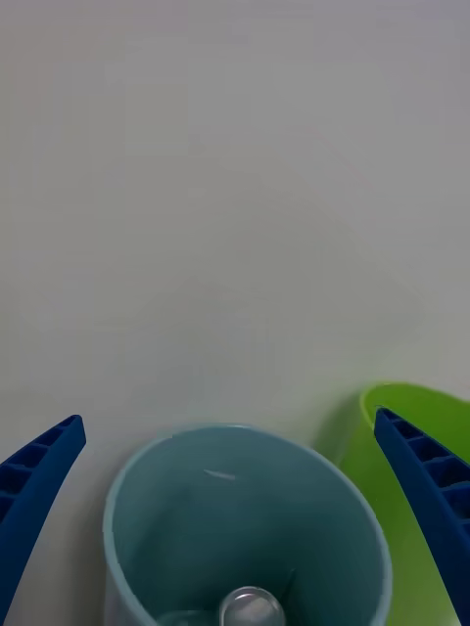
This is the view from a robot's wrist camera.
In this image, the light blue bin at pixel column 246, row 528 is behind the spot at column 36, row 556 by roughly 4.3 cm.
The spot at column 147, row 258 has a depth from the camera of 22.8 cm.
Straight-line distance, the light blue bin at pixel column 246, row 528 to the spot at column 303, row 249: 23.2 cm.
